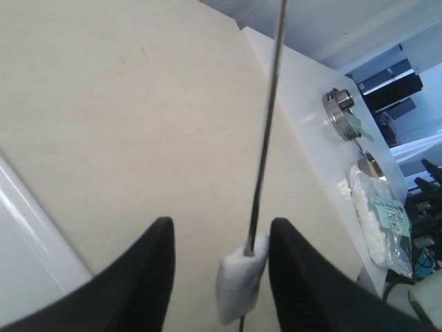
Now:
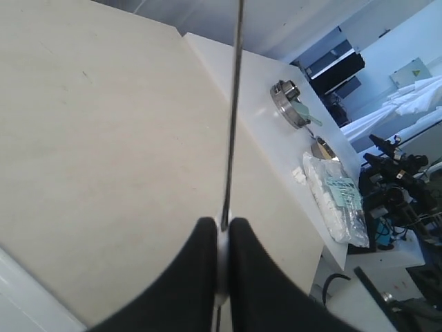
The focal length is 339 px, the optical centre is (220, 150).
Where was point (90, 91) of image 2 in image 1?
[146, 67]
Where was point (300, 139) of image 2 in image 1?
[348, 152]
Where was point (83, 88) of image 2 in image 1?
[140, 63]
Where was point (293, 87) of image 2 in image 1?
[348, 97]
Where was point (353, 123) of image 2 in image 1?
[403, 146]
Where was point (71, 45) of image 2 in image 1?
[134, 21]
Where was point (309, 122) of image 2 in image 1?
[359, 135]
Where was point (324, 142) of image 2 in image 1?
[373, 159]
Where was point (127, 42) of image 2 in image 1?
[187, 27]
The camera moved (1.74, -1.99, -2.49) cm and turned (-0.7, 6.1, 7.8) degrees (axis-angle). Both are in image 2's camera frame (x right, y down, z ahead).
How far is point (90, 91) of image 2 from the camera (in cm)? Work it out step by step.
Same point in image 1: (146, 67)
Lens distortion: small
Without the rotation = (146, 67) rotated by (0.7, -6.1, -7.8) degrees = (96, 74)
Shift in y = 74 - 91 = -17 px
Pixels from centre = 74 - 150 = -76 px
Depth = (focal length * move down - pixels from centre * move ahead) / shift = (339 * (-1.99) - (-76) * (-2.49)) / (-17) = (-674.61 - 189.24) / (-17) = -863.85 / (-17) = 50.8 cm
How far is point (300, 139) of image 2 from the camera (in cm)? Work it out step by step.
Same point in image 1: (348, 152)
Lens distortion: small
Without the rotation = (348, 152) rotated by (0.7, -6.1, -7.8) degrees = (307, 133)
Shift in x = 307 - 300 = 7 px, too small to triangulate
Estimated depth: about 125.8 cm
